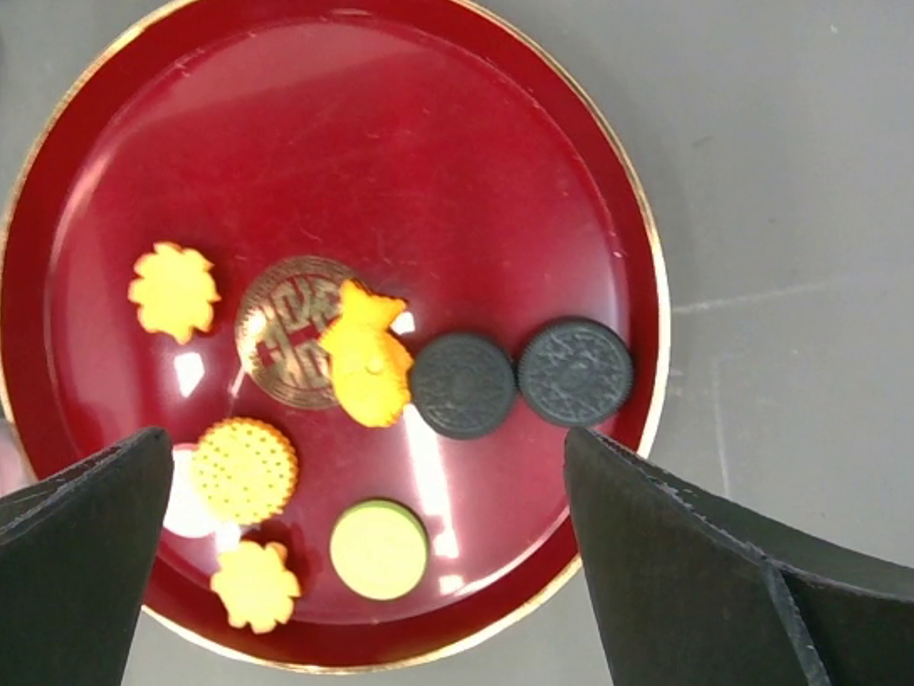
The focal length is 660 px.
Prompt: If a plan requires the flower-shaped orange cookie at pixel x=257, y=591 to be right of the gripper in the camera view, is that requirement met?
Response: no

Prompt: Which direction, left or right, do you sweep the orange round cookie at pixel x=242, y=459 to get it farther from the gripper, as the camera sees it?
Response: left

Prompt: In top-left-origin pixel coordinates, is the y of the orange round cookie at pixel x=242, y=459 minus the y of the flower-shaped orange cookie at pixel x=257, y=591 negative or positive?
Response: negative

